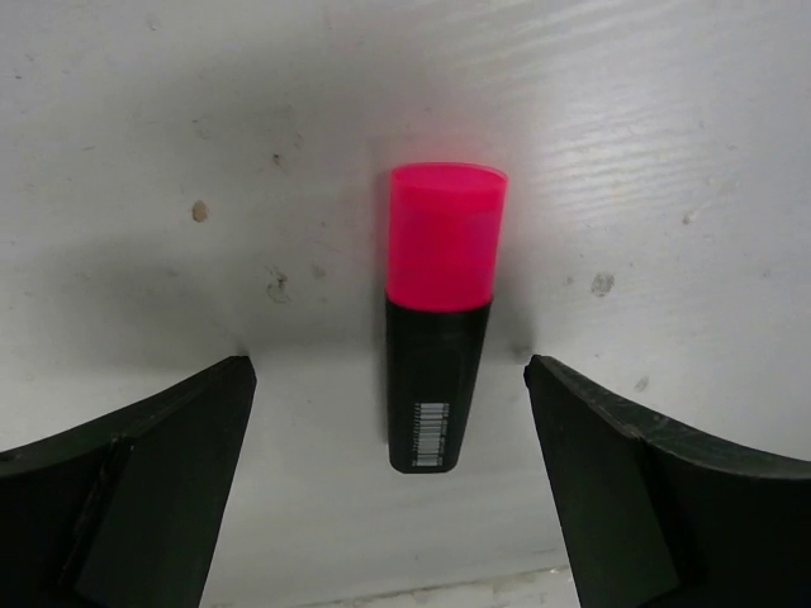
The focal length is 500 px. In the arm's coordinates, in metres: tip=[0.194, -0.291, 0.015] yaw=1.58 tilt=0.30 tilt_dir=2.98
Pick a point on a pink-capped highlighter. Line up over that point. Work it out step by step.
Pink-capped highlighter: pixel (446, 203)
Going straight down, the gripper lands at: (389, 365)
Error right in the picture ~ 0.015 m
Error up in the picture ~ 0.057 m
Picture right, in the arm's axes = (cos(yaw), sin(yaw)) = (cos(1.58), sin(1.58)) = (-0.009, 1.000)
Picture up, in the arm's axes = (-sin(yaw), cos(yaw)) = (-1.000, -0.009)
Move = error right * picture right + error up * picture up = 0.015 * (-0.009, 1.000) + 0.057 * (-1.000, -0.009) = (-0.057, 0.014) m
New position = tip + move = (0.194, -0.291) + (-0.057, 0.014) = (0.137, -0.277) m
Length of the move = sqrt((-0.057)**2 + 0.014**2) = 0.059 m
Lined up already (within 0.02 m)? 0.059 >= 0.02, so no
